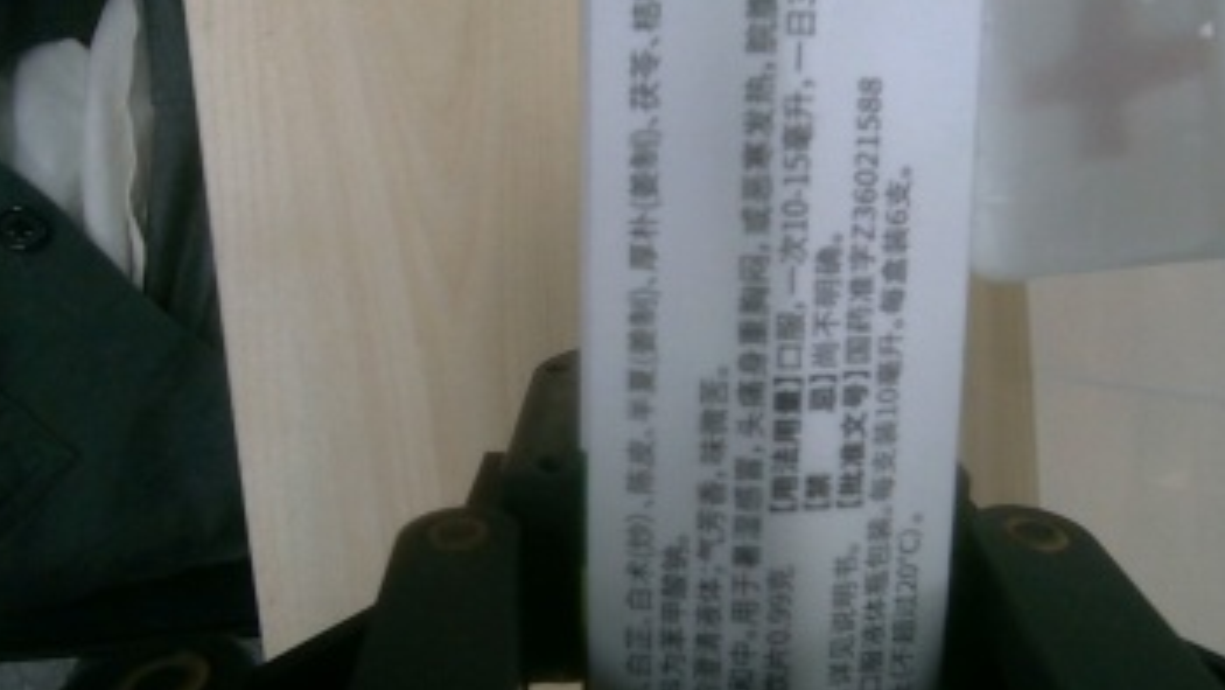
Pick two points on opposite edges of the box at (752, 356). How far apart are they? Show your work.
Physical size: about 3.2 cm
Opposite edges: (582, 355), (960, 358)
Size in pixels = sqrt((960 - 582)^2 + (358 - 355)^2) = 378 px
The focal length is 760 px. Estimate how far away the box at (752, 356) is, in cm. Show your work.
Distance = focal length * physical size / size in pixels = 760 * 3.2 / 378 = 6.4 cm
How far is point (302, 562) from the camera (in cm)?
20.9
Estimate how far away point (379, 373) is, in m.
0.204
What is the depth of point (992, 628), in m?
0.066
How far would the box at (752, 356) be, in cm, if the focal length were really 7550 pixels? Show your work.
Distance = focal length * physical size / size in pixels = 7550 * 3.2 / 378 = 63.9 cm
